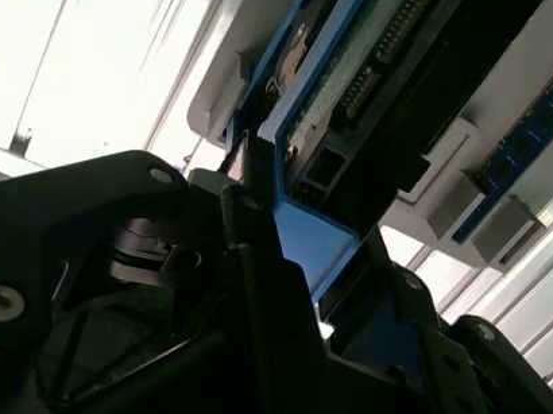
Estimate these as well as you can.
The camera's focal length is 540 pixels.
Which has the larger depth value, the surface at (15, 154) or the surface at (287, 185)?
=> The surface at (15, 154).
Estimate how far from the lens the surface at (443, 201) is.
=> Roughly 30.1 cm.
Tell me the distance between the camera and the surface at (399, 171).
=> Roughly 12.5 cm.
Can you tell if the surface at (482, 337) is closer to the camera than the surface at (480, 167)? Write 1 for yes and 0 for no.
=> 1
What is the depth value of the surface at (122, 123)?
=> Roughly 28.1 cm.
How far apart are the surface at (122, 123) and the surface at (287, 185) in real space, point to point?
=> Roughly 17.6 cm.
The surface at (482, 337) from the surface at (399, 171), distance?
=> Roughly 4.2 cm.
